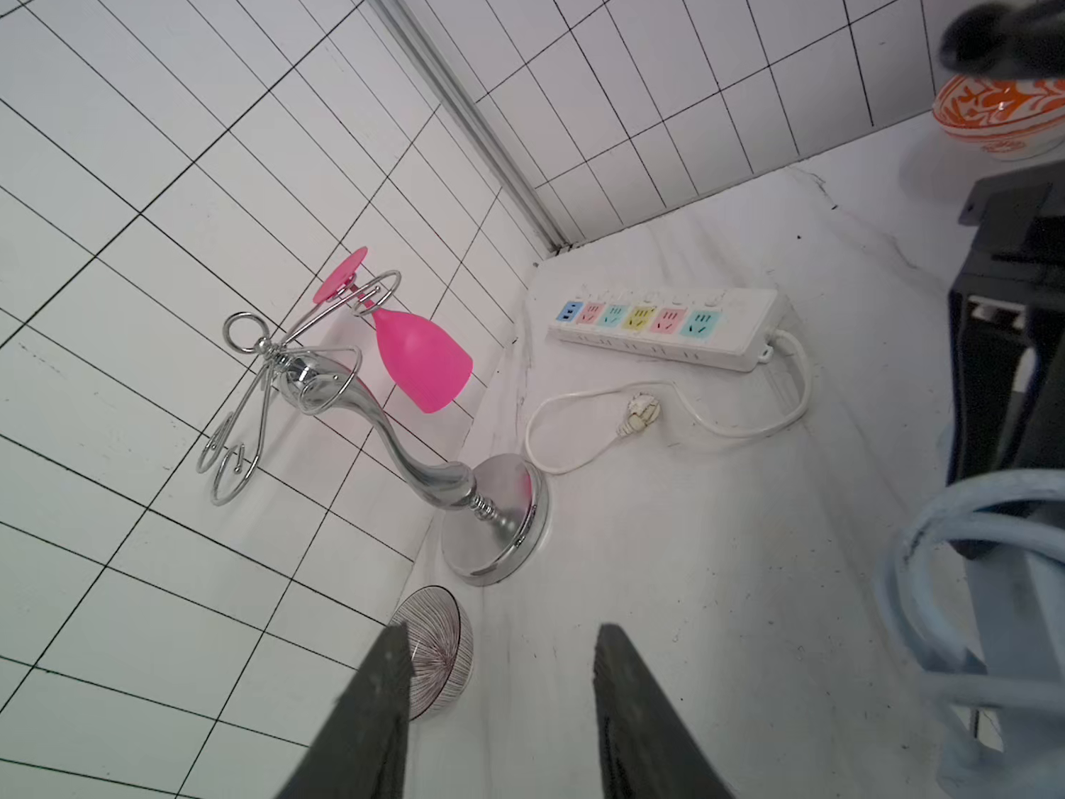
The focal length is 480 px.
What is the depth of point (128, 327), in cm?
44.3
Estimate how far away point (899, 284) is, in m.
0.416
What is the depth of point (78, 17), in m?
0.439
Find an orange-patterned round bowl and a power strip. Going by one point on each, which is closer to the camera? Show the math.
Orange-patterned round bowl: at (1014, 118), depth ~ 40.6 cm
Power strip: at (688, 325), depth ~ 49.8 cm
Compare the depths: 40.6 < 49.8
Answer: orange-patterned round bowl
